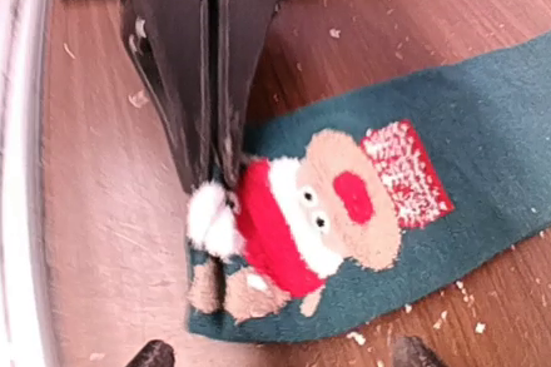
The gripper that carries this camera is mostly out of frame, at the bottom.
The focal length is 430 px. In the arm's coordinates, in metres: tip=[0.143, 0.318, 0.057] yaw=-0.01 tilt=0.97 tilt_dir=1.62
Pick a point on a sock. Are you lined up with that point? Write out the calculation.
Sock: at (386, 189)
Going straight down, the gripper lands at: (294, 365)
Offset right in the image ≈ 0.036 m
Offset up in the image ≈ 0.062 m
Image right, in the arm's axes = (cos(yaw), sin(yaw)) = (cos(-0.01), sin(-0.01)) = (1.000, -0.010)
Image up, in the arm's axes = (-sin(yaw), cos(yaw)) = (0.010, 1.000)
Move = offset right × image right + offset up × image up = 0.036 × (1.000, -0.010) + 0.062 × (0.010, 1.000) = (0.037, 0.062) m
Goal = tip + move = (0.143, 0.318) + (0.037, 0.062) = (0.180, 0.380) m
Length of the move = √(0.037² + 0.062²) = 0.072 m
Lined up (within 0.02 m)? 0.072 ≥ 0.02, so no
